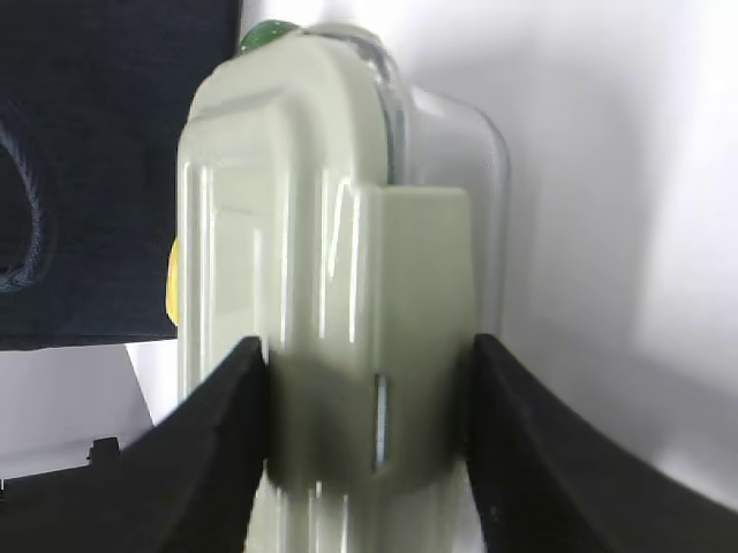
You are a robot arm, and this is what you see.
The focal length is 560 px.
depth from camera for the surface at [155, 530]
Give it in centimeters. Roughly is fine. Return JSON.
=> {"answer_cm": 6}
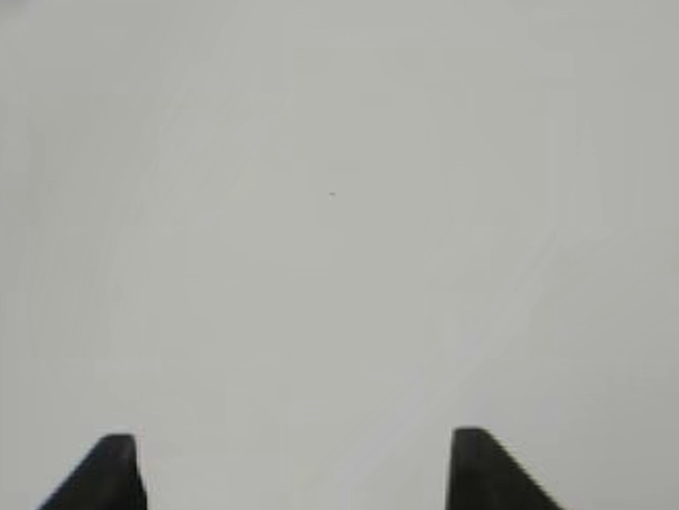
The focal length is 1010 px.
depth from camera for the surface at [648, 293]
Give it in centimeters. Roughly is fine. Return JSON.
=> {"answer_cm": 43}
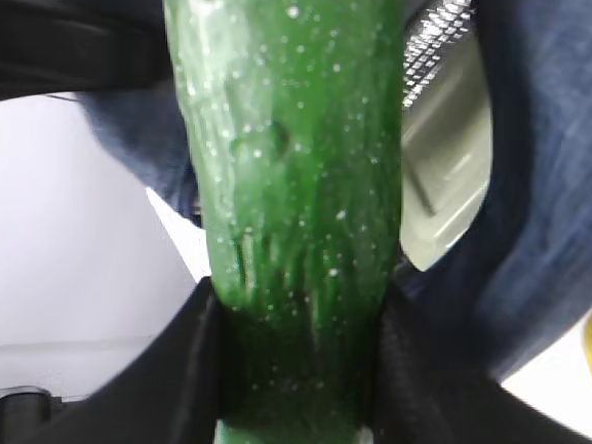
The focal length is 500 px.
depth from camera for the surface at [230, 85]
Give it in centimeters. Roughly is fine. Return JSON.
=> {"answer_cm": 7}
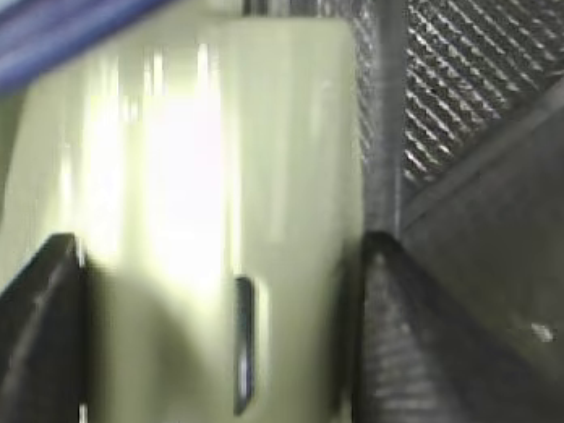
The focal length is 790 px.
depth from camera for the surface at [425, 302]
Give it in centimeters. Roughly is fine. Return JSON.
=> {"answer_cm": 10}
